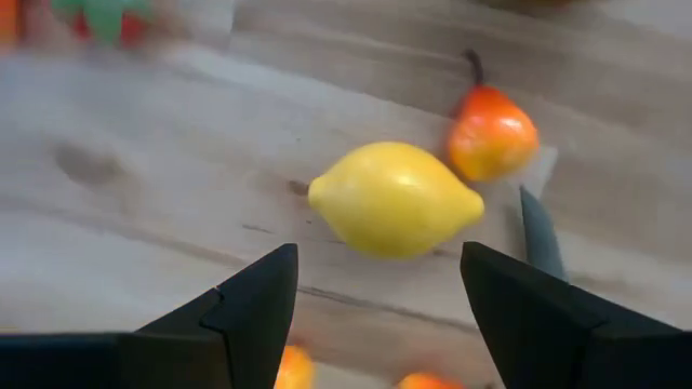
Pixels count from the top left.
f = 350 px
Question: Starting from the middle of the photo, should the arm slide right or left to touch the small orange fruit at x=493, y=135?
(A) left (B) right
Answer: (B)

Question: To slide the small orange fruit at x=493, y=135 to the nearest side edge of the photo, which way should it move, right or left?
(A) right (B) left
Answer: (A)

